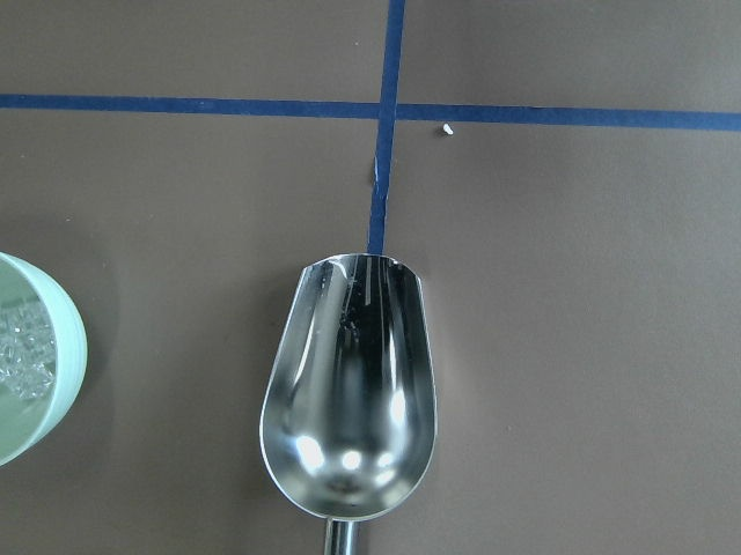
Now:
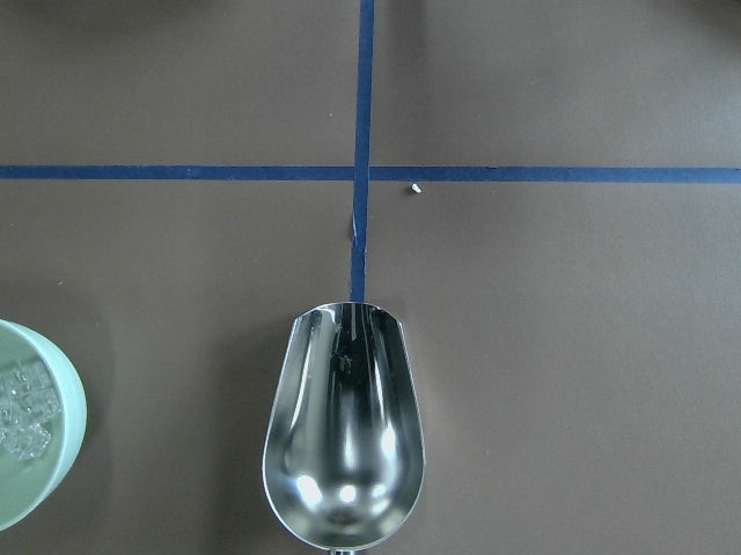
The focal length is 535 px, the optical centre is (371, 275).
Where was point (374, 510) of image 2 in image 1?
[379, 480]
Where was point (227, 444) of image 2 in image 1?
[230, 398]
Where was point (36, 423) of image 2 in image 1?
[39, 363]
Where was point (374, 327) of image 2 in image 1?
[390, 283]
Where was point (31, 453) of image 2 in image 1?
[33, 393]
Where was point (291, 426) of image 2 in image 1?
[293, 383]
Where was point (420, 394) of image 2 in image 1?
[439, 360]
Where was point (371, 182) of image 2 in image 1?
[397, 121]
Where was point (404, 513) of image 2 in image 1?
[410, 486]
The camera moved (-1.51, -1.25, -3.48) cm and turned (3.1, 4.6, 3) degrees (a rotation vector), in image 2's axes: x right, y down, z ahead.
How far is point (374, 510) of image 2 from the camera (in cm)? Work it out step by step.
Match in image 1: (379, 480)
Lens distortion: small
With the camera's turn undone = (379, 480) rotated by (-3.1, -4.6, -3) degrees = (347, 515)
Disparity in x = 347 - 374 = -27 px
Pixels from centre = 347 - 371 = -24 px
Depth = (focal length * move right - pixels from centre * move ahead) / disparity = (535 * (-1.51) - (-24) * (-3.48)) / (-27) = (-807.85 - 83.52) / (-27) = -891.37 / (-27) = 33.0 cm
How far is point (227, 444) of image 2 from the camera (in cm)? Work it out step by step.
Match in image 1: (230, 398)
Lens distortion: small
With the camera's turn undone = (230, 398) rotated by (-3.1, -4.6, -3) degrees = (188, 441)
Disparity in x = 188 - 227 = -39 px
Pixels from centre = 188 - 371 = -183 px
Depth = (focal length * move right - pixels from centre * move ahead) / disparity = (535 * (-1.51) - (-183) * (-3.48)) / (-39) = (-807.85 - 636.84) / (-39) = -1444.69 / (-39) = 37.0 cm
